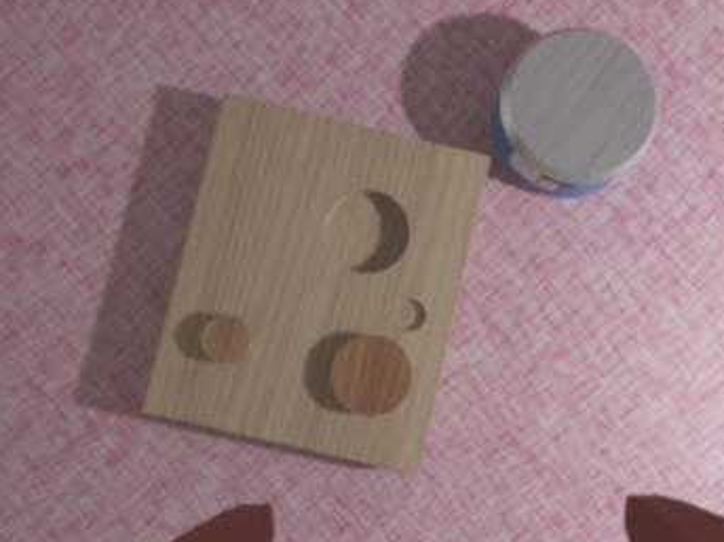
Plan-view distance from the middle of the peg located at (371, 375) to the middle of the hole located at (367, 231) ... 3.0in
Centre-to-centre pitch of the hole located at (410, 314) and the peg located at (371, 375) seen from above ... 1.5in
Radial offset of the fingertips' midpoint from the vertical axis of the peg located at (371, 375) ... 1.2in
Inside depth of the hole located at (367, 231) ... 0.4in
